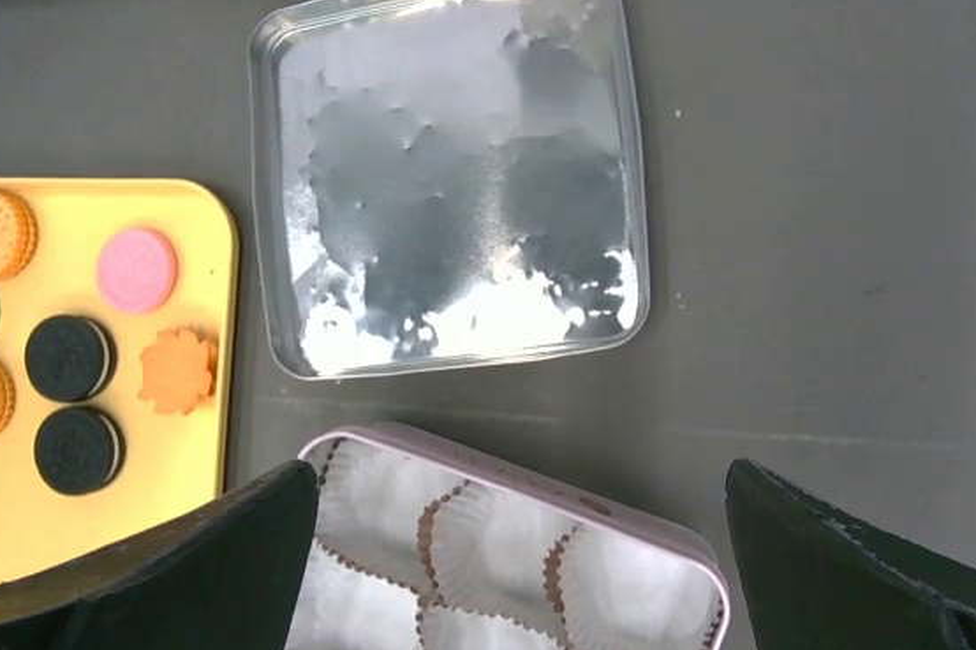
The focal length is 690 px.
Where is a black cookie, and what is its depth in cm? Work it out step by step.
Pixel: (76, 450)
Edges: (34, 450), (124, 450)
Size in pixels = 124 - 34 = 90 px
True size ~ 4.8 cm
Distance from the camera = focal length * true size / size in pixels = 690 * 4.8 / 90 = 36.8 cm
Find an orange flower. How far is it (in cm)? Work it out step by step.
Pixel: (178, 365)
Edges: (175, 413), (179, 331)
Size in pixels = sqrt((179 - 175)**2 + (413 - 331)**2) = 82 px
True size ~ 4.1 cm
Distance from the camera = focal length * true size / size in pixels = 690 * 4.1 / 82 = 34.5 cm
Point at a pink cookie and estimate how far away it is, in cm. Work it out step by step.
Pixel: (136, 277)
Edges: (137, 229), (137, 312)
Size in pixels = 312 - 229 = 83 px
True size ~ 4.3 cm
Distance from the camera = focal length * true size / size in pixels = 690 * 4.3 / 83 = 35.7 cm
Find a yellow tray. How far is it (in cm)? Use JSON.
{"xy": [30, 529], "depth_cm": 36.7}
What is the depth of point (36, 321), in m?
0.369
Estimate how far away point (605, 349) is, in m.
0.318
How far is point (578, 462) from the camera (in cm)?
32.0
